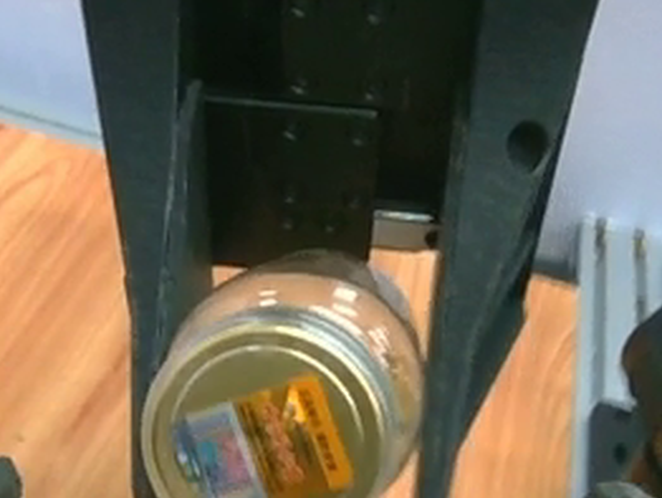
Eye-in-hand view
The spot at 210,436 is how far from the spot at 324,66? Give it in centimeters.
9.2 centimeters
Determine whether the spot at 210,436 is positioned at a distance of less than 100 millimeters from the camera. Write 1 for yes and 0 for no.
0
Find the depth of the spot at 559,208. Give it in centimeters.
76.8 centimeters
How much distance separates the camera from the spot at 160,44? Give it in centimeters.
19.2 centimeters
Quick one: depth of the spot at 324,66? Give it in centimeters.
21.2 centimeters
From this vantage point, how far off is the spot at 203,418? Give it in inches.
5.9 inches
